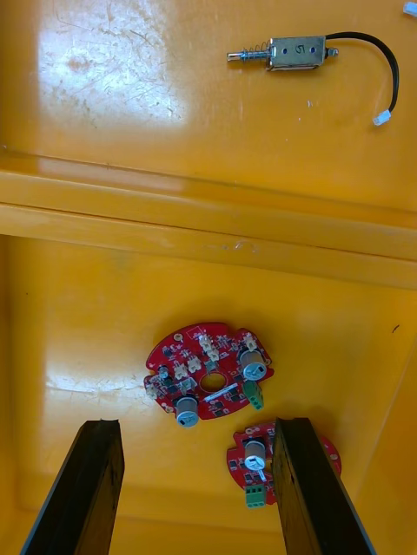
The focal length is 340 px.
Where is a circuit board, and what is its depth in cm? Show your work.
Location: (184, 361)
Edges: (145, 391), (265, 351)
Apparent size = √((265 - 145)² + (391 - 351)²) = 126 px
Physical size ≈ 9.4 cm
Depth = focal length × physical size / apparent size = 340 × 9.4 / 126 = 25.4 cm
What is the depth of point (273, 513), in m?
0.307
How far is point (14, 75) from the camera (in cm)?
20.1
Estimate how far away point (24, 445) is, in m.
0.287
